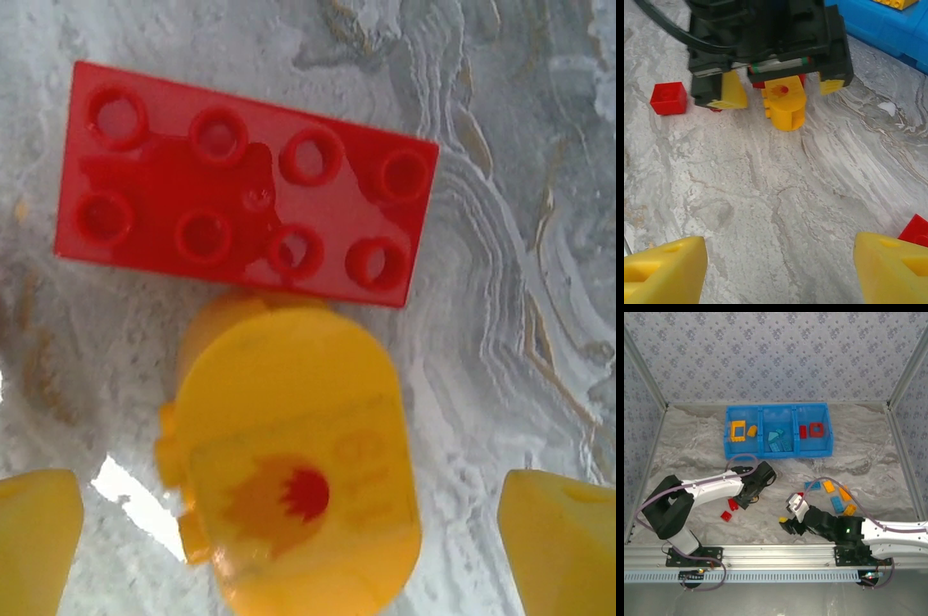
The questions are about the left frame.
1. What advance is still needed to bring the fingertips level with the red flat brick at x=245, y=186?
Around 1.7 centimeters forward.
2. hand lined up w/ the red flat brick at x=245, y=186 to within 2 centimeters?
No.
